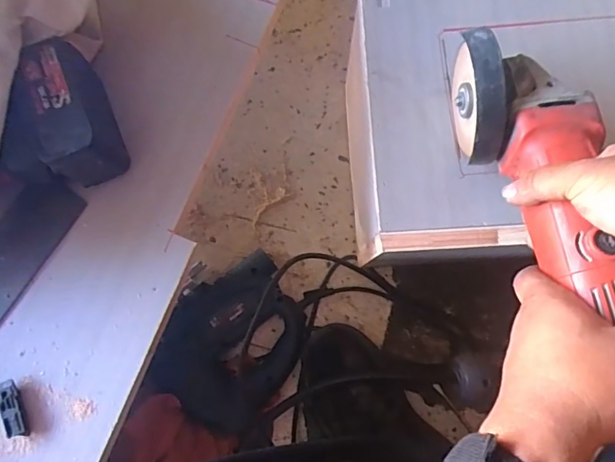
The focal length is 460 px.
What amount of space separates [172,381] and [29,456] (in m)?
0.181

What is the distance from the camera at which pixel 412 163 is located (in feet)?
1.430

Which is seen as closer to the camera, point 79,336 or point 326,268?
point 79,336

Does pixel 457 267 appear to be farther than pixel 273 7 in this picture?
Yes

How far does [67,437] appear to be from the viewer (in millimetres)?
398

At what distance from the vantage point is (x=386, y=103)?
0.440 meters

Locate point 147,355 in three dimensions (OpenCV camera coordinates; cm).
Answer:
(-14.4, 11.2, 41.2)

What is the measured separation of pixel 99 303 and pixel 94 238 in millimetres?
61

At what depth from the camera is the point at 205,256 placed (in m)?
0.658

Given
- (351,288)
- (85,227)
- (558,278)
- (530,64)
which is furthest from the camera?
(351,288)

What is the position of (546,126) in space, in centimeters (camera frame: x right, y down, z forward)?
(17.9, -7.8, 34.5)

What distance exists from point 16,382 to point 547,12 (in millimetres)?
601

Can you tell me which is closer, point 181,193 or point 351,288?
point 181,193

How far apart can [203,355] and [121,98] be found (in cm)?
31.4

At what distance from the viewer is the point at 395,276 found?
25.58 inches

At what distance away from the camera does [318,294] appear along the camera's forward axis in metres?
0.630

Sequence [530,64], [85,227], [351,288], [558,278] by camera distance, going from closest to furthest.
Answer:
[558,278]
[530,64]
[85,227]
[351,288]

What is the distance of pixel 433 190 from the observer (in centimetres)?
43.3

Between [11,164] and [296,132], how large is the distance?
0.392 m

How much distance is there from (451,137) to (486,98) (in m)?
0.095

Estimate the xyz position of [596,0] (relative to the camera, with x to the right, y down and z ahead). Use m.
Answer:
(0.283, -0.225, 0.450)

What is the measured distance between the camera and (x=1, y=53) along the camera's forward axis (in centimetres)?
35.4

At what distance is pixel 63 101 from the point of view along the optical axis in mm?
373
